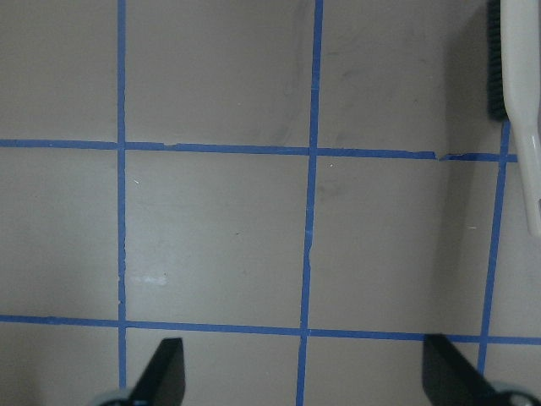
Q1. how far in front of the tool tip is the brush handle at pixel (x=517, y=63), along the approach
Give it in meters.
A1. ~0.279 m.

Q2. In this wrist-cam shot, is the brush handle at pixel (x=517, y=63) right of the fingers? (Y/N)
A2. Y.

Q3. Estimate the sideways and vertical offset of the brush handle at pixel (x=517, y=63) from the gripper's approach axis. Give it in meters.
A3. Right by 0.254 m, then up by 0.185 m.

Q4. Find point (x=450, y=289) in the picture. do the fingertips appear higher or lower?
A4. Lower.

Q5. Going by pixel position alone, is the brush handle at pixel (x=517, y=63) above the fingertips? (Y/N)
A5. Y.

